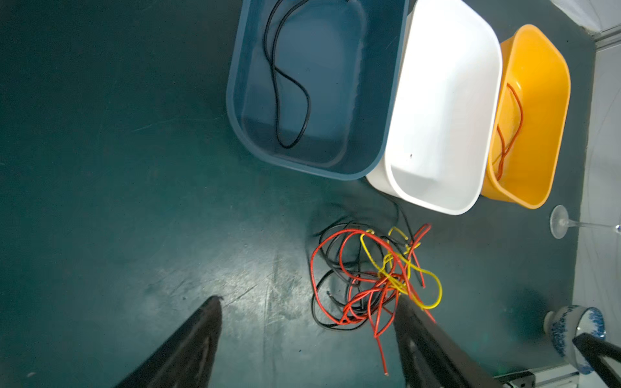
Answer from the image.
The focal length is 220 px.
From the gripper's fingertips, is the blue bin located at [341, 38] at most 20 inches away in a straight line?
Options: No | Yes
Answer: Yes
Say left or right: where is the white bin located at [430, 170] relative to the gripper in the picture?
Options: right | left
Answer: right
Image question: is the blue bin located at [341, 38] up or down from the white bin located at [430, 170]?
Options: down | up
Answer: up
